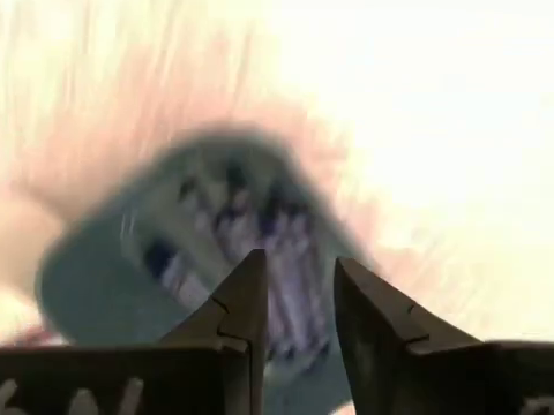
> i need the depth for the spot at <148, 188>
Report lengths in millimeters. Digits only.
163
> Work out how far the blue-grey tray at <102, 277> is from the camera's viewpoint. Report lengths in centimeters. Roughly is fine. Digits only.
17
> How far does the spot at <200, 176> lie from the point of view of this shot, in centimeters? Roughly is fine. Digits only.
16
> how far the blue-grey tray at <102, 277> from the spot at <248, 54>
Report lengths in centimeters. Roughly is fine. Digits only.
12
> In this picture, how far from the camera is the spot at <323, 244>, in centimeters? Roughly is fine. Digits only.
18
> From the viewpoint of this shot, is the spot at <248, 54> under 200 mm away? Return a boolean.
True
